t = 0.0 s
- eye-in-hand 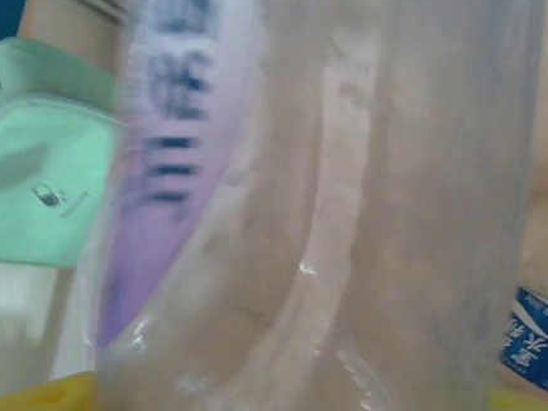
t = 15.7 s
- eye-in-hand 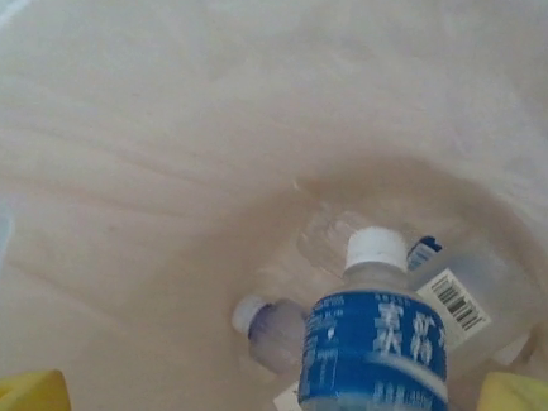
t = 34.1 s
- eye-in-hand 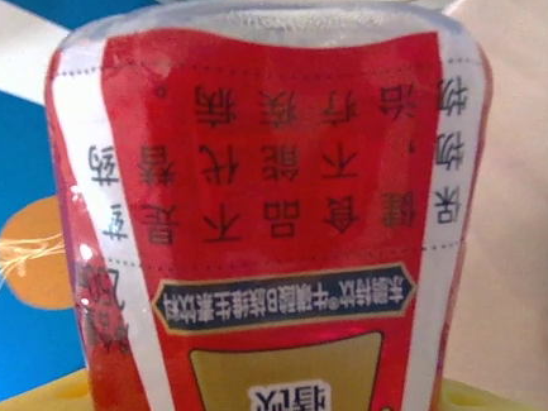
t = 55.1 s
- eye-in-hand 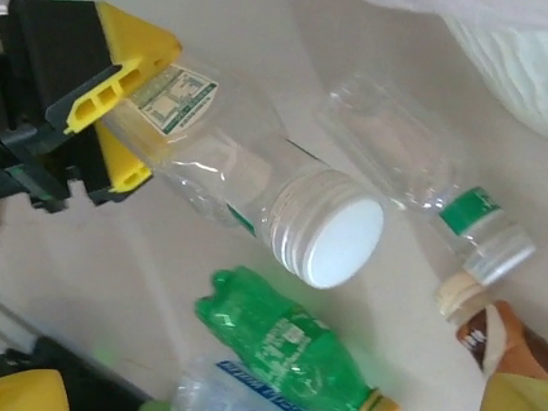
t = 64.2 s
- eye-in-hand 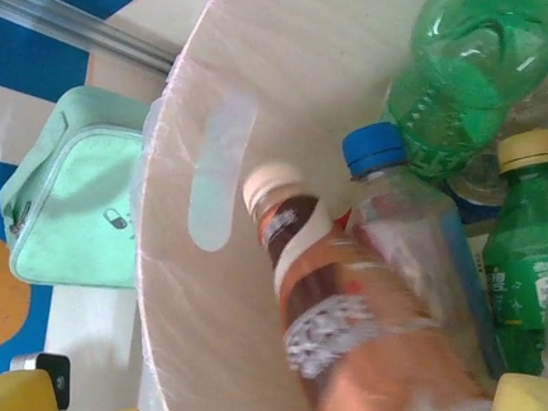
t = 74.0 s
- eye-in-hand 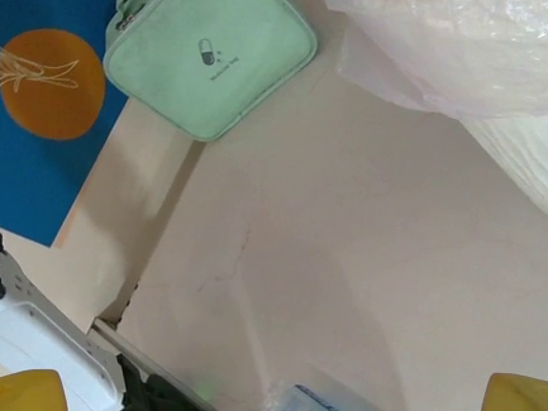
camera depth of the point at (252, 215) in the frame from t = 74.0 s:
688mm
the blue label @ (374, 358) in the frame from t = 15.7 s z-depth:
192mm
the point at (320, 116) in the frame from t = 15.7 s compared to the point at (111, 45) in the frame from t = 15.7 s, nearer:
The point at (111, 45) in the frame from t = 15.7 s
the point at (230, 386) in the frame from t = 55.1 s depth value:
353mm
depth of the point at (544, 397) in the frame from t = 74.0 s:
79mm
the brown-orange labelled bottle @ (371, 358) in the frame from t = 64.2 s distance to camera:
165mm
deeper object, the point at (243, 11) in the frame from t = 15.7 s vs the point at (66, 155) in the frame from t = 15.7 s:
The point at (66, 155) in the frame from t = 15.7 s
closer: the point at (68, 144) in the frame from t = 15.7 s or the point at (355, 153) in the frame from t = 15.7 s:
The point at (68, 144) in the frame from t = 15.7 s
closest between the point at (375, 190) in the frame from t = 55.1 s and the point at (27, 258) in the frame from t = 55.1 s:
The point at (375, 190) in the frame from t = 55.1 s
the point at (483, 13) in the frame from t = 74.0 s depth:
191mm
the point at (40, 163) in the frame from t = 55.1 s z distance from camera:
227mm
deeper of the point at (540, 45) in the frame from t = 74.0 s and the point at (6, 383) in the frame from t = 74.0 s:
The point at (540, 45) in the frame from t = 74.0 s
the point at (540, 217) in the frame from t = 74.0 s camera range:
436mm
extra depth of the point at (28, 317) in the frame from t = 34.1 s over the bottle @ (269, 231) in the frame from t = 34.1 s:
607mm
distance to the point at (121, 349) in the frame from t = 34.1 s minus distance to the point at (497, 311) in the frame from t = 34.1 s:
-259mm
